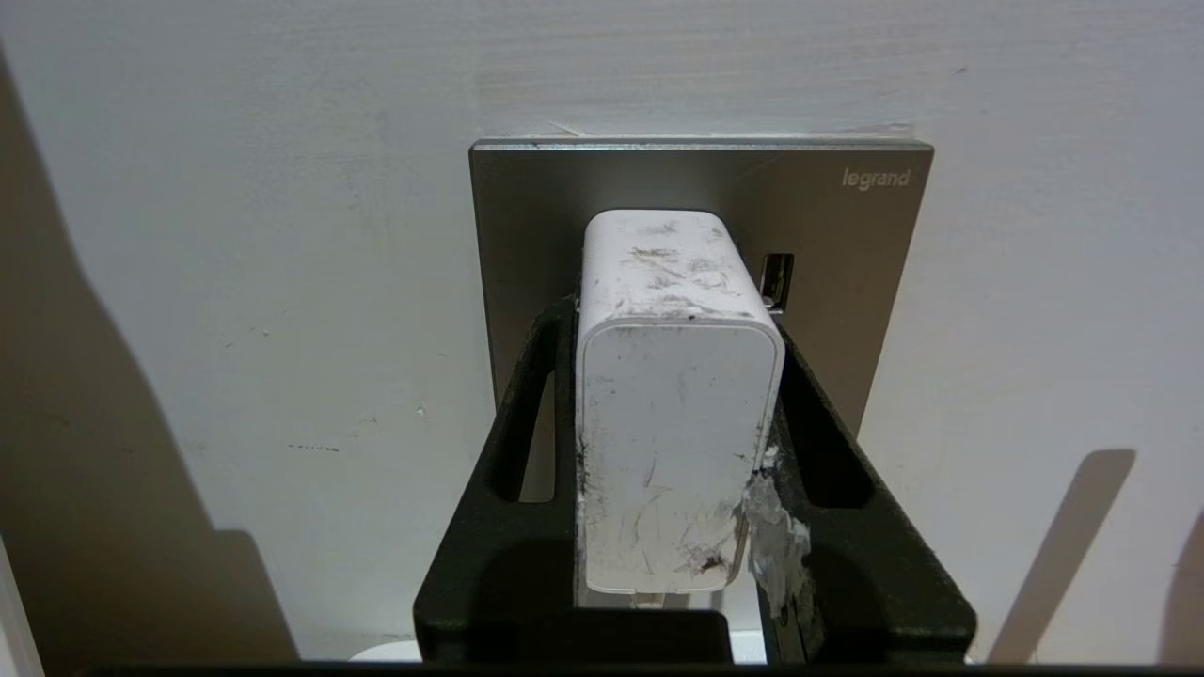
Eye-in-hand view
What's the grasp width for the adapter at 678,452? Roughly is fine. 3 cm
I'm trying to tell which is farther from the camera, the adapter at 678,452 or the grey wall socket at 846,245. the grey wall socket
